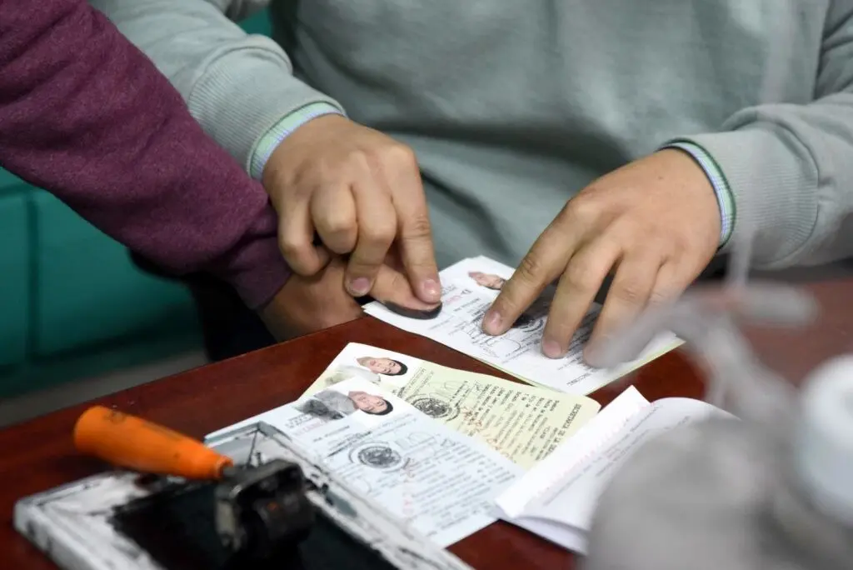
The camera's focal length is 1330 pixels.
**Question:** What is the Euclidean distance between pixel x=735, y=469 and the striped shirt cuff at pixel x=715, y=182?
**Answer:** I'd say 42.6 centimetres.

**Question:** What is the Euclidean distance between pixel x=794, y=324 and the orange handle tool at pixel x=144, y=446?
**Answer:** I'd say 34.2 centimetres.

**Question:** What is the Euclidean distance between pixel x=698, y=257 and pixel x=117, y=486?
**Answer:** I'd say 41.7 centimetres.

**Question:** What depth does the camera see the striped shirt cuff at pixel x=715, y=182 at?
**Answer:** It's 92.2 centimetres away.

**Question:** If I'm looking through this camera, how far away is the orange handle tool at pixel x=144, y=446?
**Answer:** The camera is 70.4 centimetres from the orange handle tool at pixel x=144, y=446.

